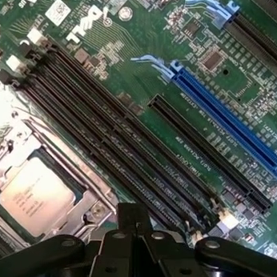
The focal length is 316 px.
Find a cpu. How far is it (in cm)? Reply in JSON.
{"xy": [34, 194], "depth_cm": 20.2}
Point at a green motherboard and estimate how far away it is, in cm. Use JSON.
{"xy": [112, 54], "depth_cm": 19.0}
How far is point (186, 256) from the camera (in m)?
0.098
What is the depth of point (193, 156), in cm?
18.9
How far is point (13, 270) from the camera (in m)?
0.089
